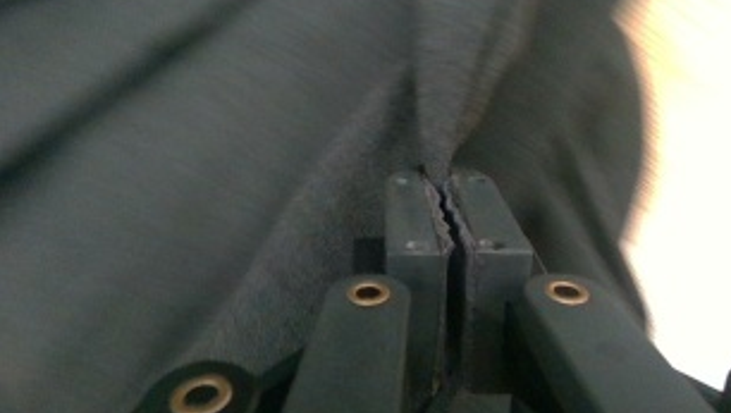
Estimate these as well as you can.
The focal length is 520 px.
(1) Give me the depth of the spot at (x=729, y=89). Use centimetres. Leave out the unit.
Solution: 17.5
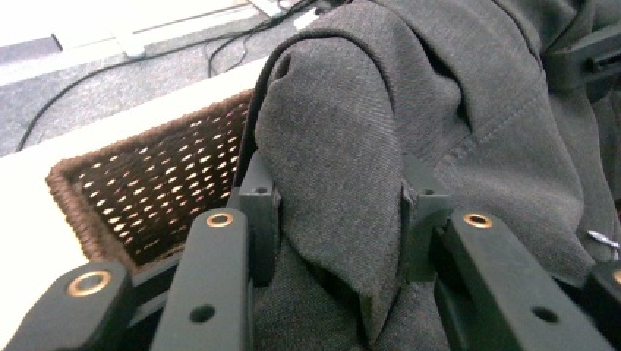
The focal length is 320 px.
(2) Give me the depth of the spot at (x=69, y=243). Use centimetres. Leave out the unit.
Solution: 27.5
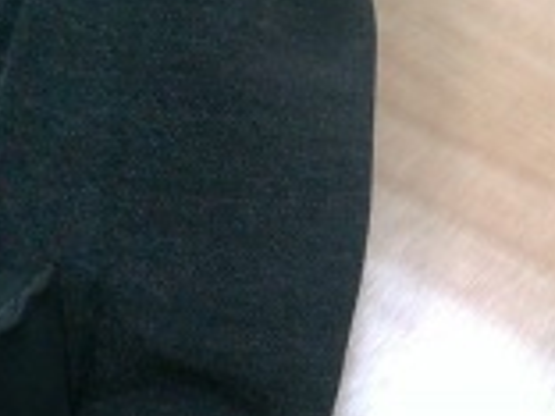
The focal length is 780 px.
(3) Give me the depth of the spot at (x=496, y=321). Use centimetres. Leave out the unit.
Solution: 10.5
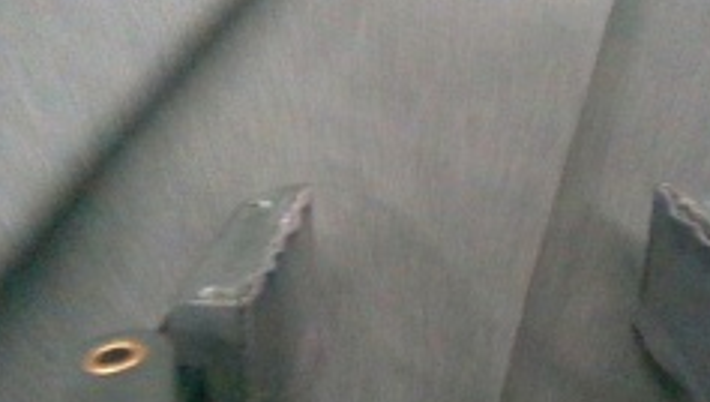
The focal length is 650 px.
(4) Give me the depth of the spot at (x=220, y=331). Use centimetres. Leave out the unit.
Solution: 7.1
